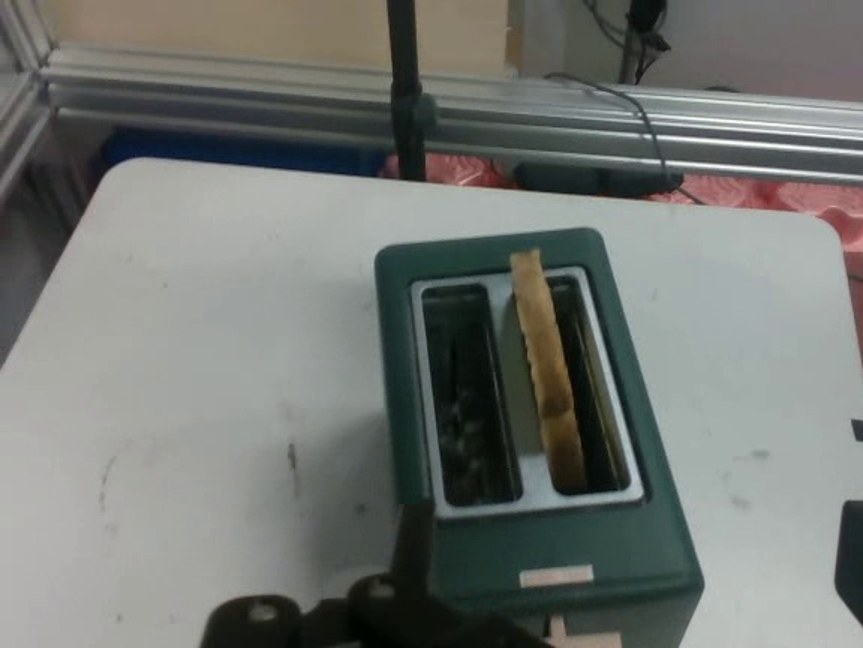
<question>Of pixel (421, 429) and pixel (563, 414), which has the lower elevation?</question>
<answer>It's pixel (421, 429).</answer>
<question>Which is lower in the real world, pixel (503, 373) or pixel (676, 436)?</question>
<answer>Pixel (676, 436) is lower.</answer>
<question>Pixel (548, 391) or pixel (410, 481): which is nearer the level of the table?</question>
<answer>It's pixel (410, 481).</answer>
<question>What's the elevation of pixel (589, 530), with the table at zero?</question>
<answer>It's 15.9 centimeters up.</answer>
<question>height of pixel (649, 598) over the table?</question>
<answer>It's 15.2 centimeters up.</answer>
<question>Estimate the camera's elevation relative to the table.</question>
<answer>The camera is at 50.5 centimeters.</answer>
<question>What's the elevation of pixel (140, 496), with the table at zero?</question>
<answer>It's 0.0 centimeters up.</answer>
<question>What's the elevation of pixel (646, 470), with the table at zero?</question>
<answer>Its height is 15.8 centimeters.</answer>
